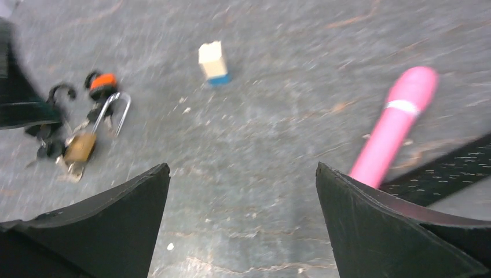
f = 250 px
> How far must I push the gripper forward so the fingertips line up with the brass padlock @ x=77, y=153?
~14.1 centimeters
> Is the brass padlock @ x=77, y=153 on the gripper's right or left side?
left
